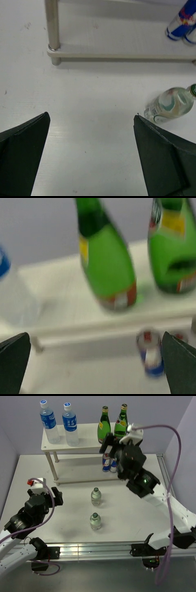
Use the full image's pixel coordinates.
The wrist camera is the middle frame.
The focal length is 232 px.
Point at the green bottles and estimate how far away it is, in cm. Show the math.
Position in the image: (107, 253)
Opposite edges: (79, 245), (120, 234)
Size in the image = √((120 − 79)² + (245 − 234)²) = 42 px
Actual size ≈ 5.1 cm
Depth = focal length × actual size ÷ size in the image = 232 × 5.1 ÷ 42 = 28.2 cm
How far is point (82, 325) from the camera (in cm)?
35.8
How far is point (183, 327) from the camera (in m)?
0.667
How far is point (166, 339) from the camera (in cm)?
14.0
